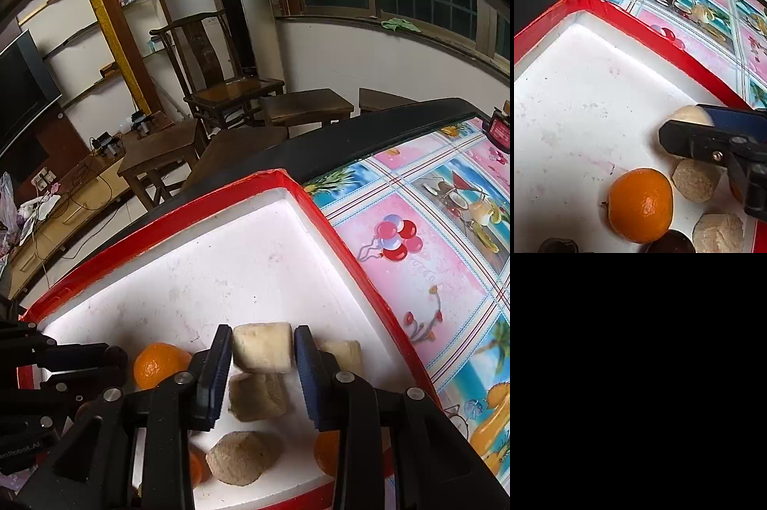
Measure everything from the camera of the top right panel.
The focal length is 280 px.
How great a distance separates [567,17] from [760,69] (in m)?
0.270

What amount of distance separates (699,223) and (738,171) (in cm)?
6.7

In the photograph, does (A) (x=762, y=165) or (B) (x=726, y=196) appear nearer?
(A) (x=762, y=165)

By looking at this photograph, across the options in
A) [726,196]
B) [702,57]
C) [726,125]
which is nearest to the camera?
[726,125]

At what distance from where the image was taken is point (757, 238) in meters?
0.186

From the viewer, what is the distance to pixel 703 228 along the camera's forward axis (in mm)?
160

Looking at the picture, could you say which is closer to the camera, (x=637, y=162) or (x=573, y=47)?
(x=637, y=162)

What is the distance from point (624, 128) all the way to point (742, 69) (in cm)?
21.4

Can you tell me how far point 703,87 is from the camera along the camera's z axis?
0.226 meters

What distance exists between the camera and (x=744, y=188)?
104mm

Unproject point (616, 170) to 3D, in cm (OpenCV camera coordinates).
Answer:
(-1.4, 2.5, 16.0)

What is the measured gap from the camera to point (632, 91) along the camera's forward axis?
0.659 ft

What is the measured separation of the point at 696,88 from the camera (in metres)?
0.228

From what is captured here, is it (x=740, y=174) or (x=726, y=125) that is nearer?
(x=740, y=174)

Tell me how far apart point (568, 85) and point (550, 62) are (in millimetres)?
22

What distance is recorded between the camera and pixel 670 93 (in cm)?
22.1

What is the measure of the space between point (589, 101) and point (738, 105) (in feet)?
0.405

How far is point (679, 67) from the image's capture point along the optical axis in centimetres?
22.1

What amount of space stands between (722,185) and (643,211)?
0.102 meters

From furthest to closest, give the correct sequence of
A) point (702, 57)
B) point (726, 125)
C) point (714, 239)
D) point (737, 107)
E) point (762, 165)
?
point (702, 57), point (737, 107), point (726, 125), point (714, 239), point (762, 165)

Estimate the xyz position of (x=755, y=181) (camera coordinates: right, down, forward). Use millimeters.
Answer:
(42, 17, 95)

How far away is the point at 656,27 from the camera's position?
284mm

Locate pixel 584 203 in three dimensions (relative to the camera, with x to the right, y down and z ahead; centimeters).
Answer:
(-2.8, 4.0, 13.9)
